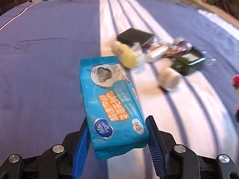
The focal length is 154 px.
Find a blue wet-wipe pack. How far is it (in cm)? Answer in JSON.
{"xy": [110, 100], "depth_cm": 12.3}
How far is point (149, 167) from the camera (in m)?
0.16
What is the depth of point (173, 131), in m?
0.19
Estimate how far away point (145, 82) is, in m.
0.26
